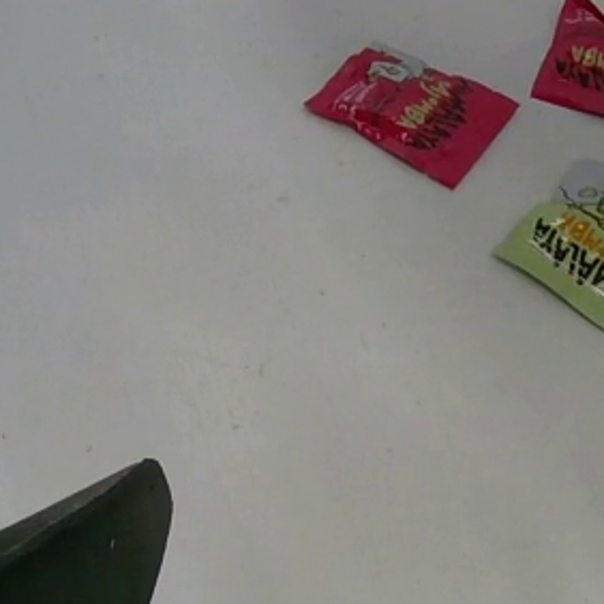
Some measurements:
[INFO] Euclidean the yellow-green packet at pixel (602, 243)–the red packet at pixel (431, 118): 5 inches
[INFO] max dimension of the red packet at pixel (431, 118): 4 inches
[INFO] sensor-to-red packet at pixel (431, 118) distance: 20 inches
